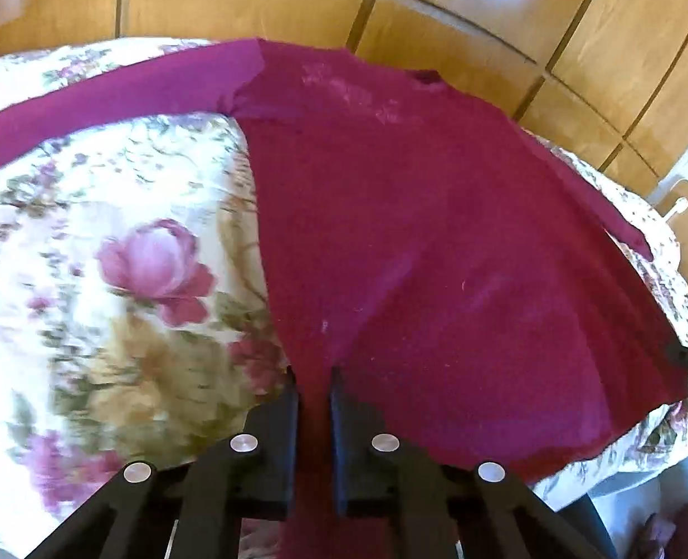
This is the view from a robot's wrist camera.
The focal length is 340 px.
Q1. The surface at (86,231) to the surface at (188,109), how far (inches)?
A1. 6.4 inches

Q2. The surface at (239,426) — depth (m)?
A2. 0.134 meters

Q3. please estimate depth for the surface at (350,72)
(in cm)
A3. 36.3 centimeters

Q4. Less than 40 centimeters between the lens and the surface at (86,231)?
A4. Yep

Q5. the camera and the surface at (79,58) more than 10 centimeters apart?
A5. Yep

